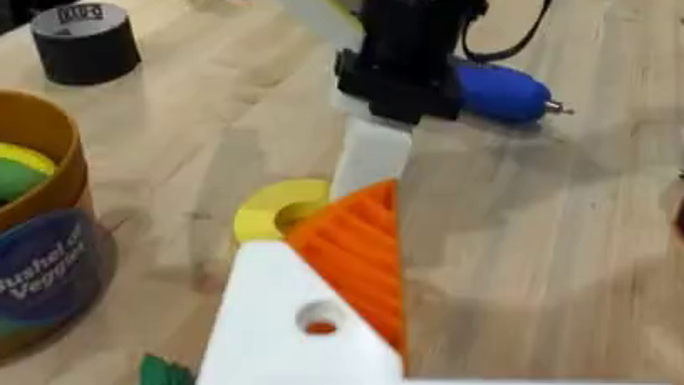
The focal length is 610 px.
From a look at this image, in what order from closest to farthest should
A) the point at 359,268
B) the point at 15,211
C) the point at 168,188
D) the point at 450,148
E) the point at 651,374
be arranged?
1. the point at 359,268
2. the point at 15,211
3. the point at 651,374
4. the point at 168,188
5. the point at 450,148

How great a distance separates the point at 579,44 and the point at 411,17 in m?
0.450

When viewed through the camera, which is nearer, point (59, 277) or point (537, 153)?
point (59, 277)

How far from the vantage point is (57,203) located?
0.320 metres

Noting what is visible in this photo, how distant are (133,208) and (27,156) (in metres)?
0.096

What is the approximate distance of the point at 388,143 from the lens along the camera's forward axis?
32.7 centimetres

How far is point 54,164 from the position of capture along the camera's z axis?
14.51 inches

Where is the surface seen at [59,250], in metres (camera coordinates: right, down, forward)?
(-0.144, 0.029, 0.331)

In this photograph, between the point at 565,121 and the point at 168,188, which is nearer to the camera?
the point at 168,188

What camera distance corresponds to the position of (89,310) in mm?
375

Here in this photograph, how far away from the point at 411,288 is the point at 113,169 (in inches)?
10.00

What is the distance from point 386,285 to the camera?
166 mm

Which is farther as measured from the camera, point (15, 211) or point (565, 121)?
point (565, 121)

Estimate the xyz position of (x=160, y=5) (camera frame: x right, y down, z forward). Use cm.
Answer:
(-21.8, -22.6, 75.2)

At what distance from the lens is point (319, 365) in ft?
0.407

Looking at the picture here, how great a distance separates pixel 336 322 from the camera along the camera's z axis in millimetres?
138

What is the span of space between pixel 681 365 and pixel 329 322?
0.912ft

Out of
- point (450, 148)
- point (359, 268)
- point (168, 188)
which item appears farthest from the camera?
point (450, 148)

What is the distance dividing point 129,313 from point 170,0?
0.504 metres

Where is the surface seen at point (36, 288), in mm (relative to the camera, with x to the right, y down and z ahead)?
(-154, 49, 328)

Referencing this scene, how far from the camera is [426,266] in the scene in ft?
1.294

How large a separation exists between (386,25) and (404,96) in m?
0.036

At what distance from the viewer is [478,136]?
516 mm
